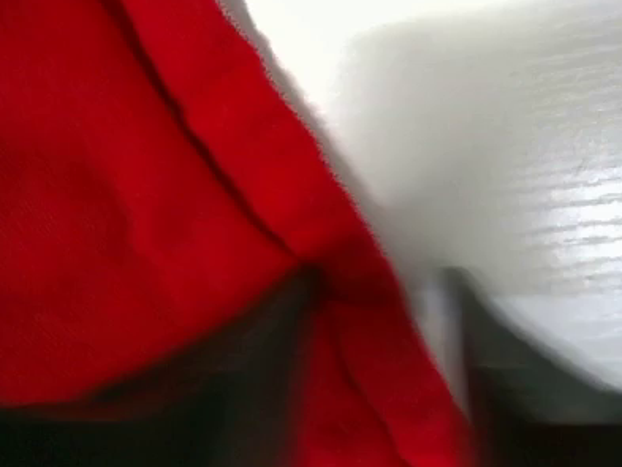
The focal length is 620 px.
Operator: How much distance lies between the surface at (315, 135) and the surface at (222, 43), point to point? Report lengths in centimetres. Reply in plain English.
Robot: distance from the surface at (315, 135) to the surface at (222, 43) is roughly 2.7 cm
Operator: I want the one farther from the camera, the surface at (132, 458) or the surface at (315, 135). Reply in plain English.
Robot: Of the surface at (132, 458) and the surface at (315, 135), the more remote from the camera is the surface at (315, 135).
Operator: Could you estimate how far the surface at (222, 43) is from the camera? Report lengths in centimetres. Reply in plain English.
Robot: Along the camera's viewing axis, the surface at (222, 43) is 12.4 cm out.
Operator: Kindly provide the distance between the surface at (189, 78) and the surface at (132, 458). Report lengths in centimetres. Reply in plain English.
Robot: As the crow flies, the surface at (189, 78) to the surface at (132, 458) is 8.8 cm.
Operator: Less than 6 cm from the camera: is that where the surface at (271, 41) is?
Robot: no
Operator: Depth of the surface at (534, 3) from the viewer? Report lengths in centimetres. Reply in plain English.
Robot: The z-distance from the camera to the surface at (534, 3) is 11.3 cm.
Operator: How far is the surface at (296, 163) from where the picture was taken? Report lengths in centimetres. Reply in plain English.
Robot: The estimated depth of the surface at (296, 163) from the camera is 13.2 cm.
